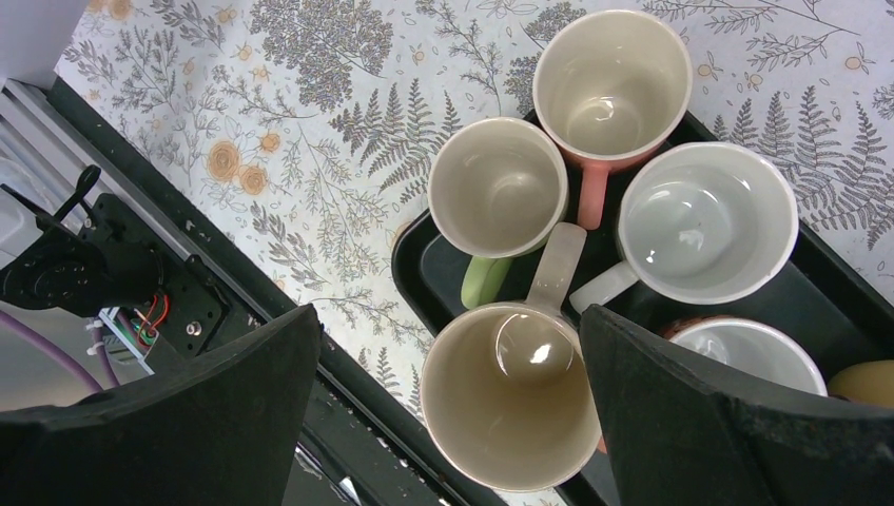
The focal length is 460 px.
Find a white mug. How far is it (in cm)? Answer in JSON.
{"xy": [708, 206], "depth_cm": 31.5}
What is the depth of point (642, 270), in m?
0.25
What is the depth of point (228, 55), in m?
0.44
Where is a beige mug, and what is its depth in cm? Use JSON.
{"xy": [504, 390], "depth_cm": 28.5}
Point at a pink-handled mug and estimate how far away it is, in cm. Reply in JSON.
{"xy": [613, 74], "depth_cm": 30.2}
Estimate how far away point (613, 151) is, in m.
0.33
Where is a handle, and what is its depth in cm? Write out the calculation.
Position in the image: (616, 279)
Edges: (573, 307), (632, 270)
Span in pixels = √((632 - 573)² + (307 - 270)²) = 70 px
Physical span ≈ 4.0 cm
Depth = focal length × physical span / span in pixels = 460 × 4.0 / 70 = 26.3 cm
